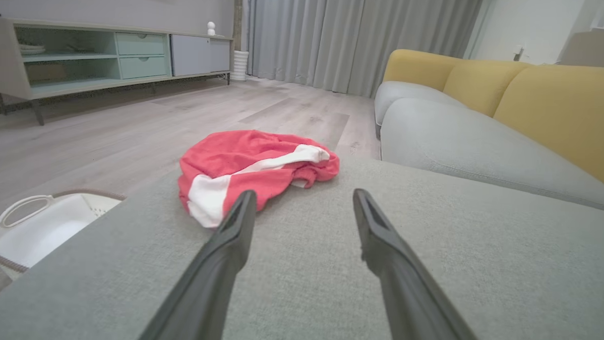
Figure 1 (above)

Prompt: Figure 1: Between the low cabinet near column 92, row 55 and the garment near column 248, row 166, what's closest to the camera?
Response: The garment

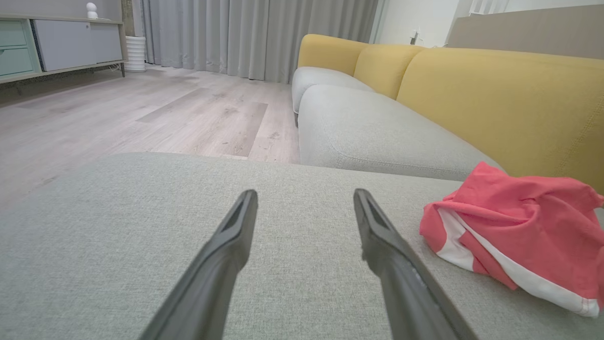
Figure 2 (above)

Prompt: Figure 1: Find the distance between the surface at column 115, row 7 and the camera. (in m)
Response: ~1.76 meters

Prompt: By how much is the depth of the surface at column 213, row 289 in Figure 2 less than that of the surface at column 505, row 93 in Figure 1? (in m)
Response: 1.34 meters

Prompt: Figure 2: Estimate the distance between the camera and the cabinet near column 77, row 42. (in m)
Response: ~1.79 meters

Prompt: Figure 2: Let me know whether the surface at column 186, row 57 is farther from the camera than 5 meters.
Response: No

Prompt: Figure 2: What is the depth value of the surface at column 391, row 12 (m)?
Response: ~2.72 meters

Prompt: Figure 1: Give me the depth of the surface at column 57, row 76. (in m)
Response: ~1.41 meters

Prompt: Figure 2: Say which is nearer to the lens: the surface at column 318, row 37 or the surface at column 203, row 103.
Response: The surface at column 203, row 103

